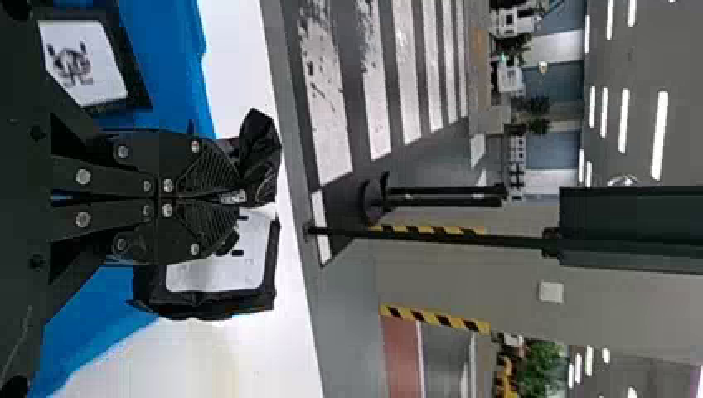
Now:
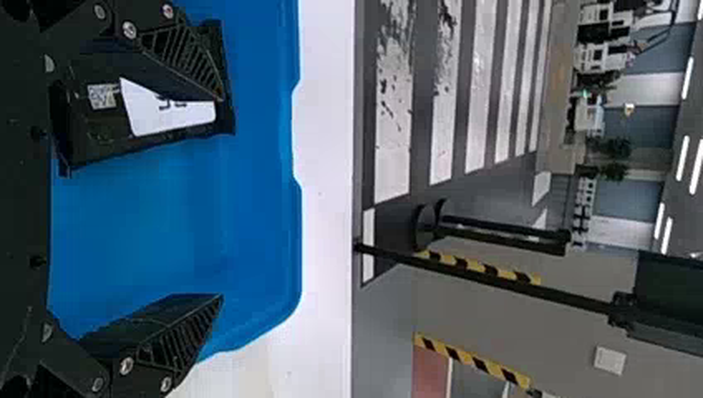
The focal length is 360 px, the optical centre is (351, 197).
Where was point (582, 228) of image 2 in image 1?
[519, 183]
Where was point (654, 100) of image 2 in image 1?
[562, 57]
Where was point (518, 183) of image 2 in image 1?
[455, 148]
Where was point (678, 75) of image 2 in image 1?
[579, 32]
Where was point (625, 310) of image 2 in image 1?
[555, 242]
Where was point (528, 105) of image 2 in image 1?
[453, 72]
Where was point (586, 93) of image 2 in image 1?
[504, 56]
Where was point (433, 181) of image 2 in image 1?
[374, 156]
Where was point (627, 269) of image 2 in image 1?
[556, 209]
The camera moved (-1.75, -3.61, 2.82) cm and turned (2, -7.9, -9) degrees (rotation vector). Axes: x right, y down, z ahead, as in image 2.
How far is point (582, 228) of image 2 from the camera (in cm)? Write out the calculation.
In image 1: (519, 183)
Lens distortion: small
Without the rotation = (519, 183) rotated by (-2, 7.9, 9) degrees = (583, 228)
Shift in x = 583 − 582 = 1 px, too small to triangulate
Depth ≈ 1172.5 cm
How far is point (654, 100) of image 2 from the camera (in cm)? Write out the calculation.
In image 1: (562, 57)
Lens distortion: small
Without the rotation = (562, 57) rotated by (-2, 7.9, 9) degrees = (653, 99)
Shift in x = 653 − 654 = -1 px, too small to triangulate
Depth ≈ 1052.8 cm
